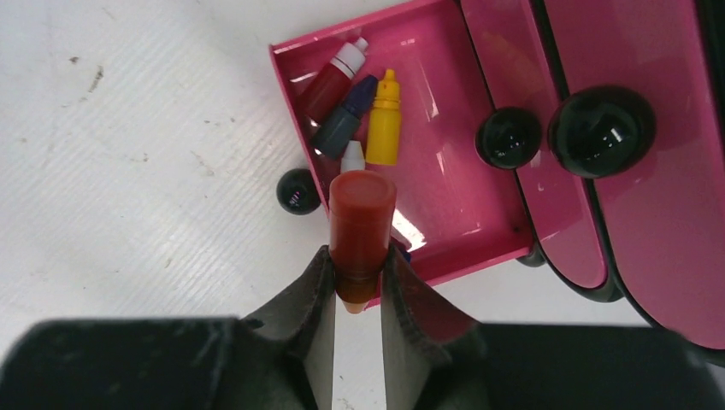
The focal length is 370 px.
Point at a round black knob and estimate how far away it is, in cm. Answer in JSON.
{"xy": [603, 121], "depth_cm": 11.2}
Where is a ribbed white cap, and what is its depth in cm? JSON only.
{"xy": [348, 60], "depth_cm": 22.7}
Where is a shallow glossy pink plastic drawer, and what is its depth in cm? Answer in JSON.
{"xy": [462, 228], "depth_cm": 26.9}
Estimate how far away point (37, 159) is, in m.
0.235
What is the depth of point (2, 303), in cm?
24.6
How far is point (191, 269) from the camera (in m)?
0.259
